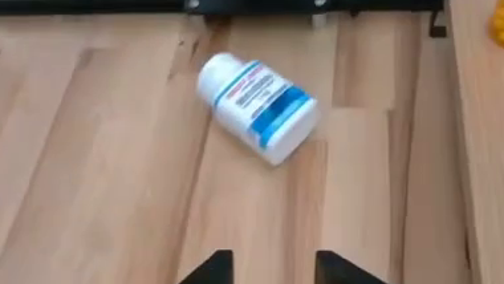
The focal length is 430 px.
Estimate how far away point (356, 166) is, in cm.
30.5
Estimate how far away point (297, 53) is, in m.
0.36
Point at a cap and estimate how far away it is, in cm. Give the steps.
Position in the image: (224, 65)
Edge pixels: (200, 94), (232, 56)
Size in the image = √((232 − 200)² + (94 − 56)²) = 50 px
Physical size ≈ 3.7 cm
Distance from the camera = focal length × physical size ÷ size in the image = 430 × 3.7 ÷ 50 = 31.8 cm
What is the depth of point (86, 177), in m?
0.34
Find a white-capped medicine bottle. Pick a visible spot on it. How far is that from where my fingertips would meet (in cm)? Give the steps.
Where the fingertips would meet: at (279, 265), depth ≈ 10.9 cm
White-capped medicine bottle: at (263, 108), depth ≈ 29.1 cm
Ahead = object depth − fingertip depth = 29.1 − 10.9 = 18.2 cm
Right of the fingertips ≈ 0.6 cm
Down from the fingertips ≈ -7.5 cm
Distance = √(ahead² + right² + down²) = √(18.2² + 0.6² + (-7.5)²) = 19.7 cm
